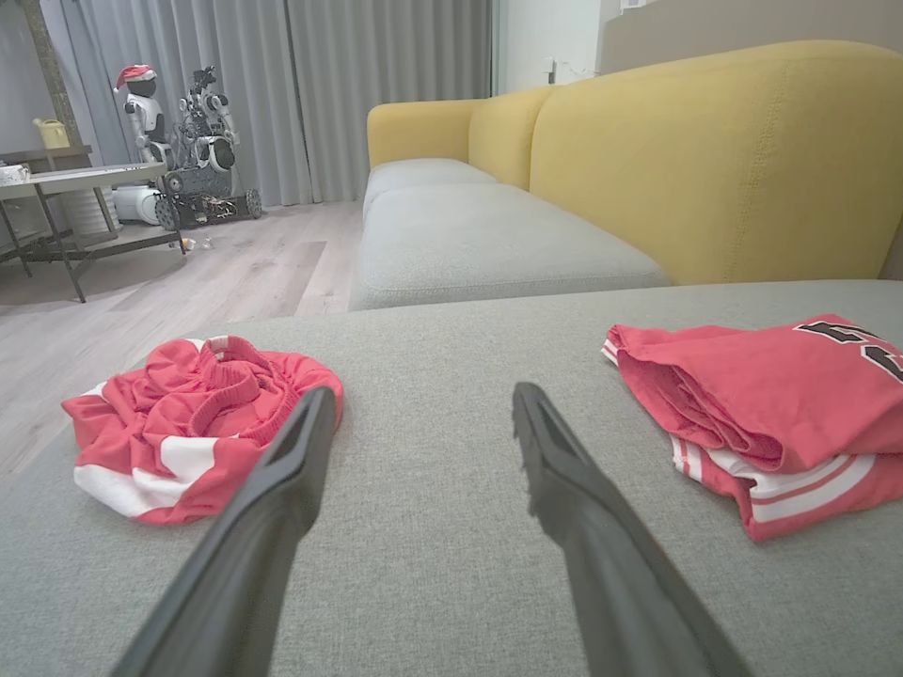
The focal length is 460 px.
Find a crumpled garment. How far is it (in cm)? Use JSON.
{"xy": [196, 422], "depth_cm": 31.7}
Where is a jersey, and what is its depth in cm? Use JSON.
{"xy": [787, 394], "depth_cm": 28.7}
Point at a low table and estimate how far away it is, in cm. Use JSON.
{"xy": [53, 179], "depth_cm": 168.4}
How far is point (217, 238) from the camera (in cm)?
269.1
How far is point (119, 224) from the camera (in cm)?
318.8
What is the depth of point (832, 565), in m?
0.239
